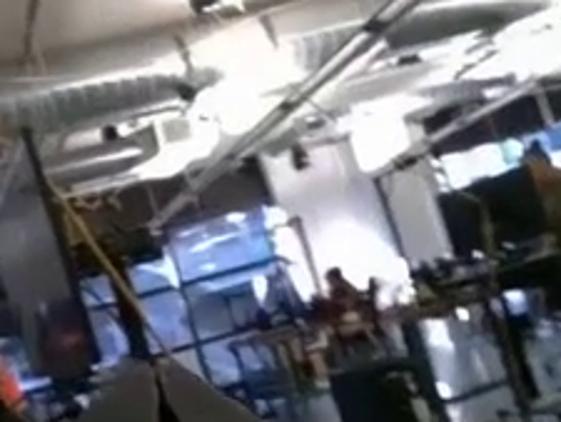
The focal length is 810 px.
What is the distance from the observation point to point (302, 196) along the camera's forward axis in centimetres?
590.1

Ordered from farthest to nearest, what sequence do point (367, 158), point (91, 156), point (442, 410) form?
1. point (367, 158)
2. point (91, 156)
3. point (442, 410)

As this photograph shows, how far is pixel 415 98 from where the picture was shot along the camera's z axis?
610.5cm

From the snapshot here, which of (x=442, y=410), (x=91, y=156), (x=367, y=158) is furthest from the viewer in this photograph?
(x=367, y=158)

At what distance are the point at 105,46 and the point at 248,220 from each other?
170.7 centimetres

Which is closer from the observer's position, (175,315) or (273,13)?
(273,13)

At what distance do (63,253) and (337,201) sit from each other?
15.871 feet

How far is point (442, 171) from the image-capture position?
5971 millimetres

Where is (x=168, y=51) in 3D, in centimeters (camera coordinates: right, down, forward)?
(-69.3, -97.0, 493.2)

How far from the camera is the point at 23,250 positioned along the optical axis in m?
1.31

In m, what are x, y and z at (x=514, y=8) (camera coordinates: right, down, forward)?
(1.450, -1.293, 5.760)

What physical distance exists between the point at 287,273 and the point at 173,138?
124.5 cm

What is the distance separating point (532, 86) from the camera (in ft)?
19.95

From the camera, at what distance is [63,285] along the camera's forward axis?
1.15 metres

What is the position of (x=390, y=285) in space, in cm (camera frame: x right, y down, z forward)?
(70.3, 51.7, 576.0)

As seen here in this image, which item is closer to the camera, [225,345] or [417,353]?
[417,353]

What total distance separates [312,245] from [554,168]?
63.32 inches

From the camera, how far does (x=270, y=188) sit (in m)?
5.92

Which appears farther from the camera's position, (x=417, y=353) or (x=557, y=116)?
(x=557, y=116)

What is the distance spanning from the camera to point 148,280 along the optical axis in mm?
5704

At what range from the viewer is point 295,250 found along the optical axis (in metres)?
5.85

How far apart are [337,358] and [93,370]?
459.6 cm

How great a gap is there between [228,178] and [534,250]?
2.08m
